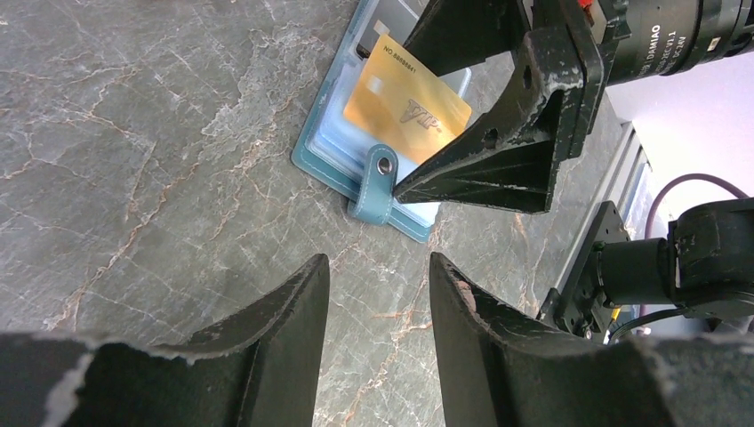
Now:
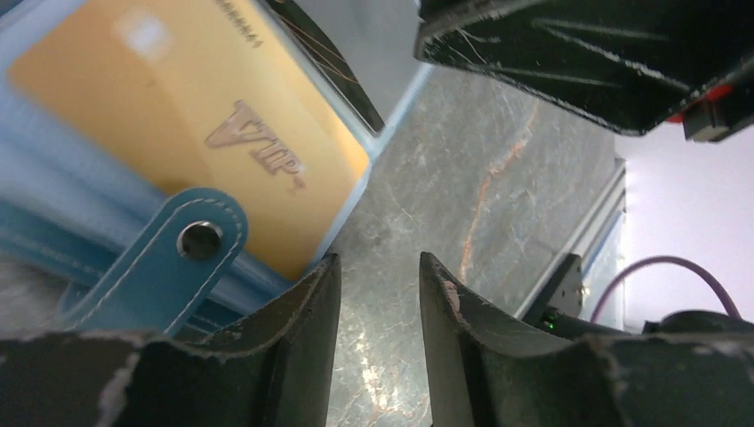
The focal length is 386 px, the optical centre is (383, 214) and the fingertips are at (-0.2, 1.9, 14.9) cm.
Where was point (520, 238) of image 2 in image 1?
[554, 194]
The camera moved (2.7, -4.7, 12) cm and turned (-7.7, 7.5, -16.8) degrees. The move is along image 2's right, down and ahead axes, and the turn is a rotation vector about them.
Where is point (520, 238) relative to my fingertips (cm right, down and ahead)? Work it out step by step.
Match in image 1: (554, 194)
Lens distortion: small
Corrected for the turn = (554, 194) rotated by (7.7, -7.5, 16.8) degrees = (504, 186)
Parallax in y = 186 − 238 = -52 px
Pixels from centre = 186 − 214 = -28 px
Depth = (focal length × move down − pixels from centre × move ahead) ÷ parallax = (386 × (-4.7) − (-28) × 12) ÷ (-52) = (-1814.2 − (-336)) ÷ (-52) = -1478.2 ÷ (-52) = 28.4 cm
Right of the camera = (x − centre x) × depth ÷ focal length = (520 − 383) × 28.4 ÷ 386 = 10.1 cm
Down from the camera = (y − centre y) × depth ÷ focal length = (238 − 214) × 28.4 ÷ 386 = 1.8 cm
From the fingertips = (right, down, depth) − fingertips = (10.1, 1.8, 28.4) − (-0.2, 1.9, 14.9) = (10.3, -0.1, 13.5) cm
Between the fingers? no
